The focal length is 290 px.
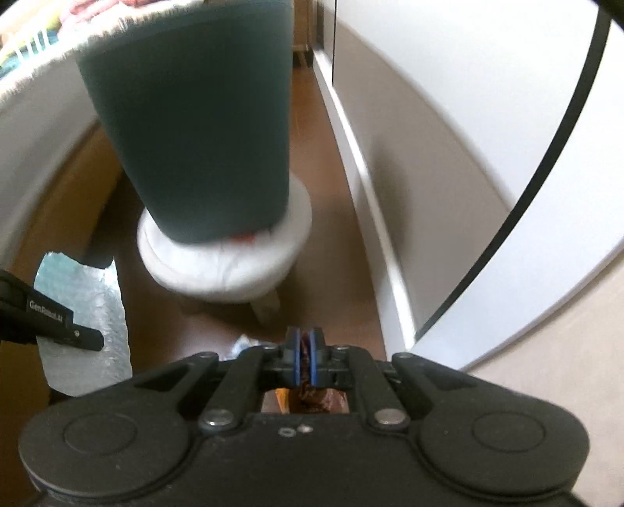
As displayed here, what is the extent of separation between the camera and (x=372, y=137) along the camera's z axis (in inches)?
20.02

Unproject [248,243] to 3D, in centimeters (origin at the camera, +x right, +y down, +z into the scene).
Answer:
(-8.3, -3.0, 37.5)

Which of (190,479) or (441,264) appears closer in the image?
(190,479)

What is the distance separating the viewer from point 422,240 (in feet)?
1.155

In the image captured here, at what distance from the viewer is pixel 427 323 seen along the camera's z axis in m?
0.348

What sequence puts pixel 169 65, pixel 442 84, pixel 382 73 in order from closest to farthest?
pixel 169 65, pixel 442 84, pixel 382 73

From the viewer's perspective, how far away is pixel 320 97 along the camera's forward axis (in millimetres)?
964

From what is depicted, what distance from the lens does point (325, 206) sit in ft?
2.139

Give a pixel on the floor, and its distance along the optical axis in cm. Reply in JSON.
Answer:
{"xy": [323, 249], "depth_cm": 59.3}

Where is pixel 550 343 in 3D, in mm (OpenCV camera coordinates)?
(166, 54, 146)

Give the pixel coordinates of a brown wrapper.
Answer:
[312,399]

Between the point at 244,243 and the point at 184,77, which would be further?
the point at 244,243

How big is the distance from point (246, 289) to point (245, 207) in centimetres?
10.1

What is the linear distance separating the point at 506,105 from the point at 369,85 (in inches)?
15.20

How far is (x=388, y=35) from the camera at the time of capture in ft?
1.097

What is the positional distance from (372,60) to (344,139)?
0.886 ft

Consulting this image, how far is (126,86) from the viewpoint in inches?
6.72

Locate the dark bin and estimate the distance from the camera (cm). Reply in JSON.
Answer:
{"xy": [203, 124], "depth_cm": 22.5}

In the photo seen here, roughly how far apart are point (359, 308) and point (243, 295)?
0.796 feet

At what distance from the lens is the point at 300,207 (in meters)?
0.409
